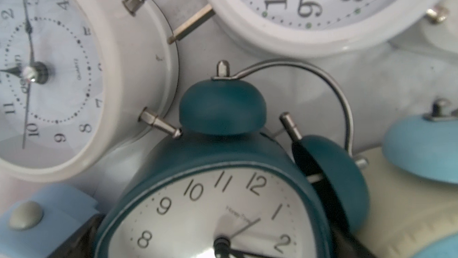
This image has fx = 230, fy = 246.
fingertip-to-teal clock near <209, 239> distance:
11 millimetres
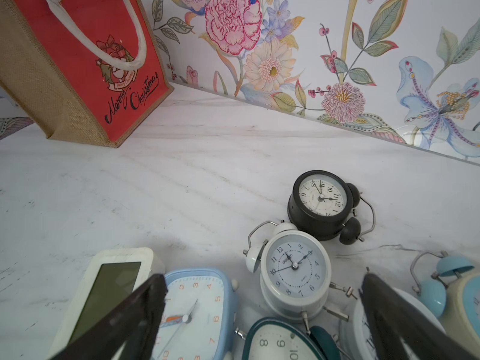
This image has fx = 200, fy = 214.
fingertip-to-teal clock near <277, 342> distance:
128 millimetres
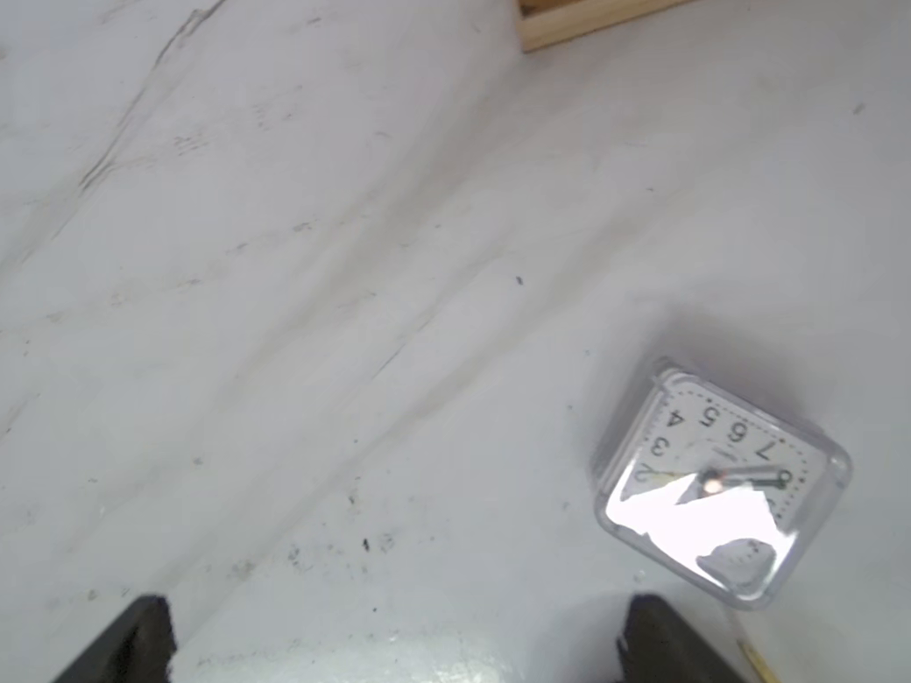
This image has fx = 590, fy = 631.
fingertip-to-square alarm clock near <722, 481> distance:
139 millimetres
